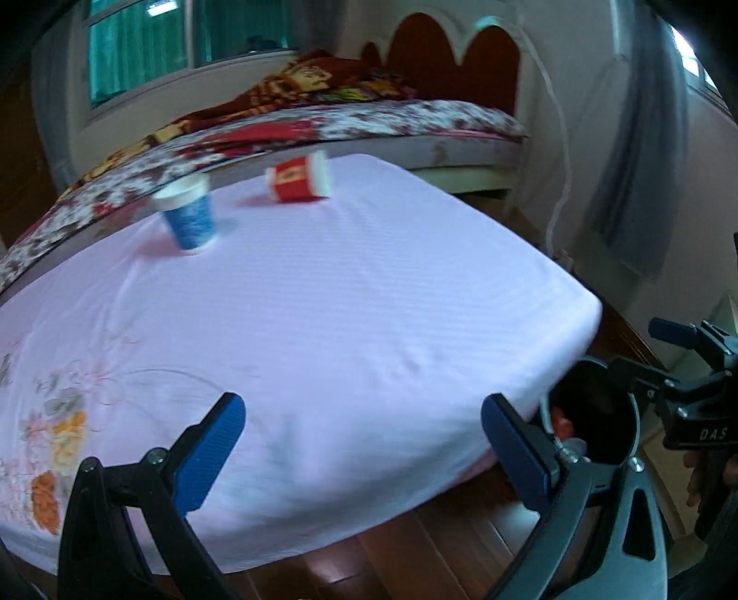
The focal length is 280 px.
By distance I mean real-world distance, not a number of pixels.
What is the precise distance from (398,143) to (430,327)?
23.93 inches

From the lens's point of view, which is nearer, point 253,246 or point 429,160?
point 253,246

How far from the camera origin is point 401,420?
0.510ft

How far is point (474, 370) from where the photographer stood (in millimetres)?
174

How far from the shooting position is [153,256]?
29.8cm

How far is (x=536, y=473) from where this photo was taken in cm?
6.2

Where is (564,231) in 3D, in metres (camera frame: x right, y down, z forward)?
(0.771, -0.316, 0.829)

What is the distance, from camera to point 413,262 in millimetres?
256

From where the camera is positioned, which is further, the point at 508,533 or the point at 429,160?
the point at 429,160

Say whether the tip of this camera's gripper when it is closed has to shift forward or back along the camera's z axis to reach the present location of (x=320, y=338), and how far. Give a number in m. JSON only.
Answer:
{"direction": "forward", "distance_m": 0.069}

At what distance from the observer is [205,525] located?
110 mm

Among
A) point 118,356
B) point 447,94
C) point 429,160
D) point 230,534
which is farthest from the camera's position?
point 447,94

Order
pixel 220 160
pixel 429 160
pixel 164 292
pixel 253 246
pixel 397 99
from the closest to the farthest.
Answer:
1. pixel 164 292
2. pixel 253 246
3. pixel 220 160
4. pixel 429 160
5. pixel 397 99

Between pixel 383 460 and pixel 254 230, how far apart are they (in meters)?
0.291

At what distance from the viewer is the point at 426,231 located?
296 millimetres

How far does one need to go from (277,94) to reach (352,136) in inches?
37.79

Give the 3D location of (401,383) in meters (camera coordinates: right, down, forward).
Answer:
(0.026, 0.043, 0.171)

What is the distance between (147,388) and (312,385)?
13.3cm

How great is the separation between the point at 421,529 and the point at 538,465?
0.513 meters

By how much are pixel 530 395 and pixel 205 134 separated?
3.298 ft

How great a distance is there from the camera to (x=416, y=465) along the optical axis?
14.8cm

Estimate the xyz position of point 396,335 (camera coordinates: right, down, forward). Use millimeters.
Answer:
(26, 14, 198)

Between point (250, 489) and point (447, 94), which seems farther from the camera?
point (447, 94)

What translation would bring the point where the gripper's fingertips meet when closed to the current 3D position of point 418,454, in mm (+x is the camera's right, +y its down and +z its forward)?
(35, 47, 19)

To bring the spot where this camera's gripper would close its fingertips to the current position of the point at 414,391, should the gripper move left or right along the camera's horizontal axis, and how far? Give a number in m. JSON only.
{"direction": "right", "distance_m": 0.034}

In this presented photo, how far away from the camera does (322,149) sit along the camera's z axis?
549 millimetres

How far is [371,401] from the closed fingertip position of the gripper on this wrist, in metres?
0.038
